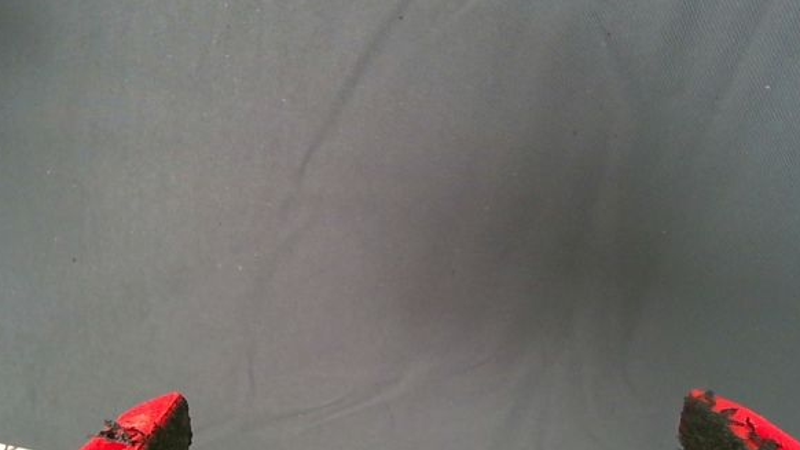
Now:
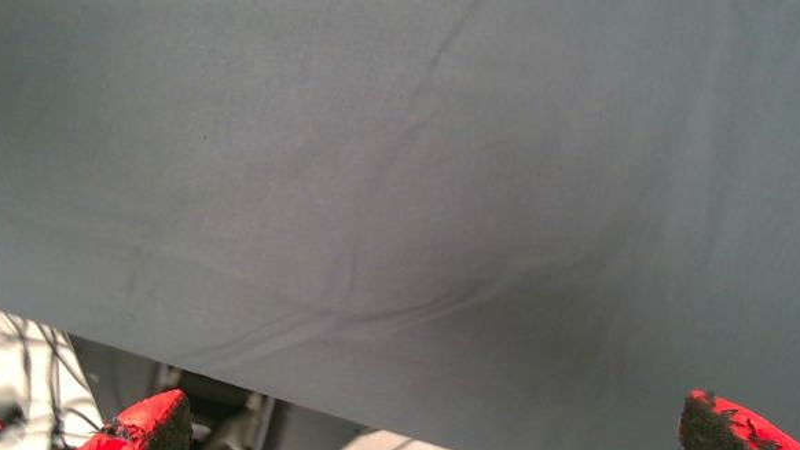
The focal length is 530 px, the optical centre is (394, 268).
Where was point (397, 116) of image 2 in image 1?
[270, 229]
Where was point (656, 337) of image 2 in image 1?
[575, 426]
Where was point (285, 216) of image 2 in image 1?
[171, 330]
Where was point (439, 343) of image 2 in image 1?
[349, 437]
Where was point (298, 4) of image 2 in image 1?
[142, 123]
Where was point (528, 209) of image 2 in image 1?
[424, 313]
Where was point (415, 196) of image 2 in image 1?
[302, 305]
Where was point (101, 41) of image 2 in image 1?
out of view
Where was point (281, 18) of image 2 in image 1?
[126, 138]
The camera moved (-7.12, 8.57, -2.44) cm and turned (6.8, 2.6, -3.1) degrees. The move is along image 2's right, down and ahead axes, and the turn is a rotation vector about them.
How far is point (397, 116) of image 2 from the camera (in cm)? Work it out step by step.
In image 1: (270, 229)
Lens distortion: small
Corrected for the turn = (270, 229) rotated by (-6.8, -2.6, 3.1) degrees = (245, 285)
Shift in y = 285 - 116 = 169 px
Pixels from centre = 285 - 268 = 17 px
Depth = (focal length * move down - pixels from centre * move ahead) / shift = (530 * 8.57 - 17 * (-2.44)) / 169 = (4542.1 - (-41.48)) / 169 = 4583.58 / 169 = 27.1 cm
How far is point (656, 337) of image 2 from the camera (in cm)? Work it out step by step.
In image 1: (575, 426)
Lens distortion: small
Corrected for the turn = (575, 426) rotated by (-6.8, -2.6, 3.1) degrees = (545, 504)
Shift in y = 504 - 337 = 167 px
Pixels from centre = 504 - 268 = 236 px
Depth = (focal length * move down - pixels from centre * move ahead) / shift = (530 * 8.57 - 236 * (-2.44)) / 167 = (4542.1 - (-575.84)) / 167 = 5117.94 / 167 = 30.6 cm
